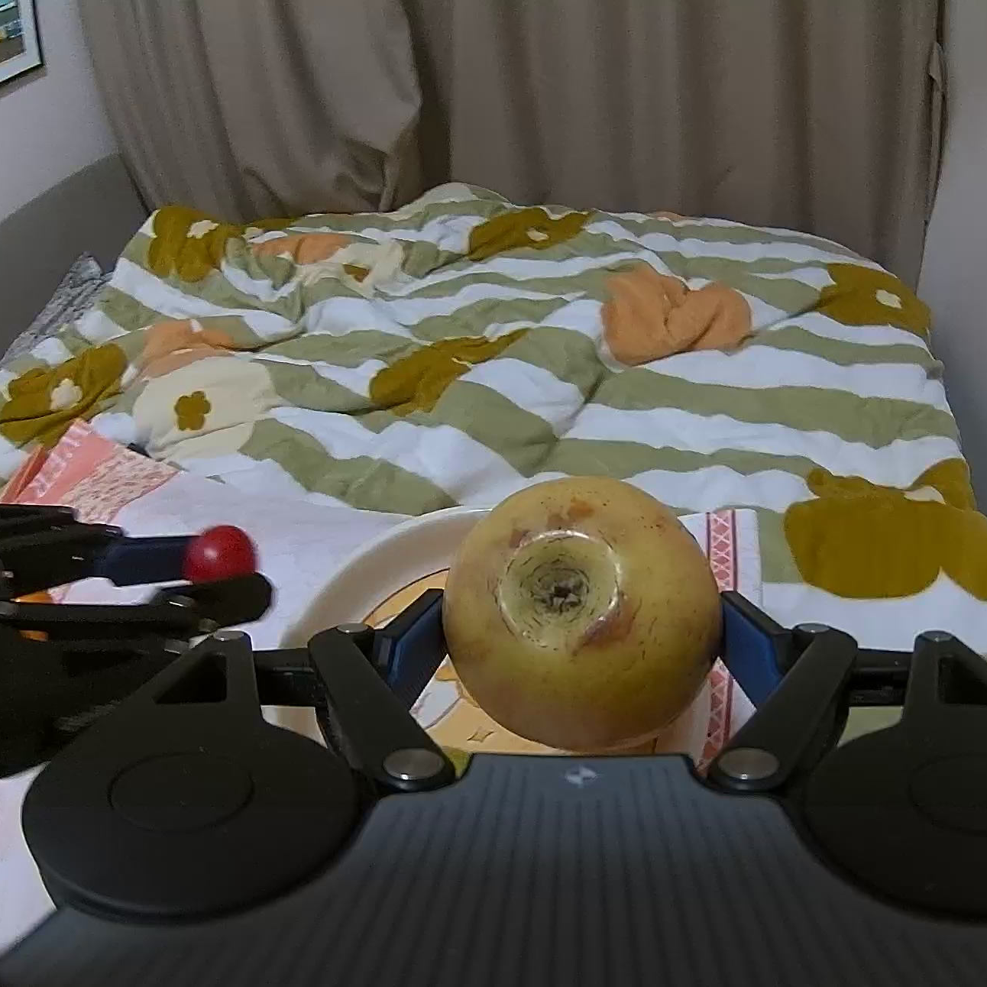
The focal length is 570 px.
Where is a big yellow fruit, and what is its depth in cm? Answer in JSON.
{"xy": [580, 602], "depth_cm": 10.6}
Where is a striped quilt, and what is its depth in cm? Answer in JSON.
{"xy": [419, 357], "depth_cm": 74.5}
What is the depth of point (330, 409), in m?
0.715
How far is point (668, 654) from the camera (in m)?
0.105
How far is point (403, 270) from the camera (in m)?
0.973
